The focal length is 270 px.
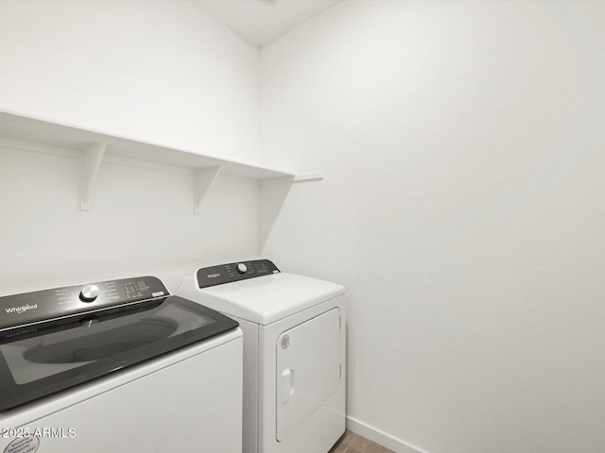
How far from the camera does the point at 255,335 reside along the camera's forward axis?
1.15 meters

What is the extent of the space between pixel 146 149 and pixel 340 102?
1226 millimetres

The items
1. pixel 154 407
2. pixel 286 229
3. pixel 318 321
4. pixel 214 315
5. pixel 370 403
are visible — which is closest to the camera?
pixel 154 407

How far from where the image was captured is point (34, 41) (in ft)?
3.94

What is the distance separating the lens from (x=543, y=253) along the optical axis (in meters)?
1.21

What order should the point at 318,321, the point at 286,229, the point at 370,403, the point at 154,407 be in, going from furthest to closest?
the point at 286,229 > the point at 370,403 > the point at 318,321 > the point at 154,407

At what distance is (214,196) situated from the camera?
1.92m

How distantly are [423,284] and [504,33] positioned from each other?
1294mm

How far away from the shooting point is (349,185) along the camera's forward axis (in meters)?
1.77

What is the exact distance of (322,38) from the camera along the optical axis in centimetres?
190

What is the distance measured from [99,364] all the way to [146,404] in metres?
0.18

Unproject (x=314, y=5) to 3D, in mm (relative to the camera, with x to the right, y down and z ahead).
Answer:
(81, -1515, 1839)

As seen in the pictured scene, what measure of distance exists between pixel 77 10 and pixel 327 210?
1679 millimetres

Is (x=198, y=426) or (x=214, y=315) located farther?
(x=214, y=315)

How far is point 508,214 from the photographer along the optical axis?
4.19 ft

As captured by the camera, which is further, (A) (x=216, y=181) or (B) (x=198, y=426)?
(A) (x=216, y=181)

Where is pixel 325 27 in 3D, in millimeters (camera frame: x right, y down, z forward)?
(163, -1399, 1892)

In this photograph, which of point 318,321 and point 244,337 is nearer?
point 244,337

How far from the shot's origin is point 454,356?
140cm

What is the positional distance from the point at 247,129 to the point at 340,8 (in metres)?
1.05

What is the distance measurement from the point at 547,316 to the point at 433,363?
1.90 feet

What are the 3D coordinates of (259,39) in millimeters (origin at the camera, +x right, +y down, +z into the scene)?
(-349, -1523, 2184)

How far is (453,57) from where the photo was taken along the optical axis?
141cm
